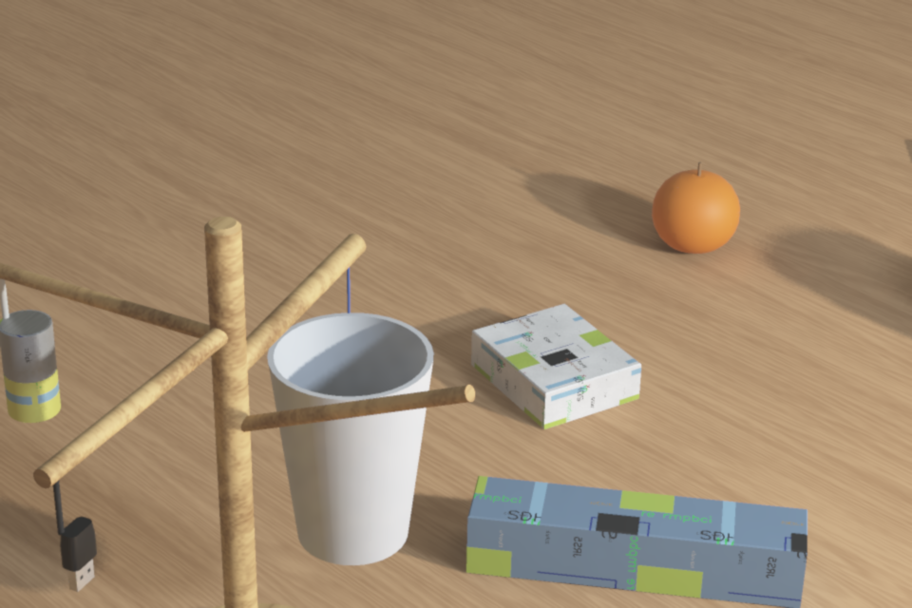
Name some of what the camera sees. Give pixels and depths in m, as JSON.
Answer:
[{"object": "battery", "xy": [29, 366], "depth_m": 0.958}, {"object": "plug", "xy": [78, 552], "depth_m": 0.816}]

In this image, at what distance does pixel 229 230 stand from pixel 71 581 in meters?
0.165

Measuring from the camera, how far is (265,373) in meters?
1.296

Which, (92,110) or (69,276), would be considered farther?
(92,110)

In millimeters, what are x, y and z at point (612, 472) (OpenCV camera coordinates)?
(95, 103, 1205)

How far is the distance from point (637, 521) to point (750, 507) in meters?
0.066

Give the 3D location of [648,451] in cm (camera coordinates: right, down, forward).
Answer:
(11.9, 9.1, 122.5)

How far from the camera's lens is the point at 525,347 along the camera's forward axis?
1277 mm

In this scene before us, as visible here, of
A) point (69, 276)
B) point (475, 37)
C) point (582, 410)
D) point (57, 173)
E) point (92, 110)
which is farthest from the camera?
point (475, 37)

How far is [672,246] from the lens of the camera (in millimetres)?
1438

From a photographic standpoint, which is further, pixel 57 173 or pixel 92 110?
pixel 92 110

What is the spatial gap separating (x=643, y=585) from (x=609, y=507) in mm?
47

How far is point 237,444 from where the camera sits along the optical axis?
3.020ft

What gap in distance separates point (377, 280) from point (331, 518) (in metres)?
0.441

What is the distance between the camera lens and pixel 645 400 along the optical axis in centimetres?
127.5

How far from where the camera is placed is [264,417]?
0.909 metres

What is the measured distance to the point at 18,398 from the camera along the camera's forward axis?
0.968 m

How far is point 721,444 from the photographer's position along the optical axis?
4.046 ft
